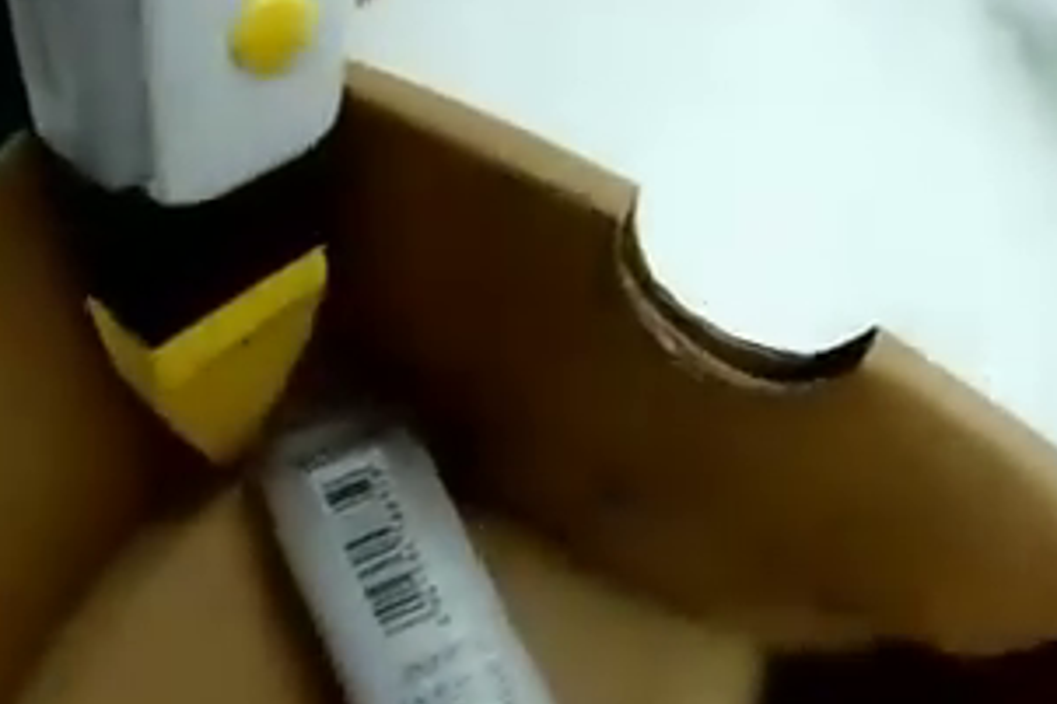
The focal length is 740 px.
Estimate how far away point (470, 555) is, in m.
0.121
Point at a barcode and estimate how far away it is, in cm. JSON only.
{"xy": [358, 488], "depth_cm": 12.2}
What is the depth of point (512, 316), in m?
0.092
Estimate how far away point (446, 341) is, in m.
0.105
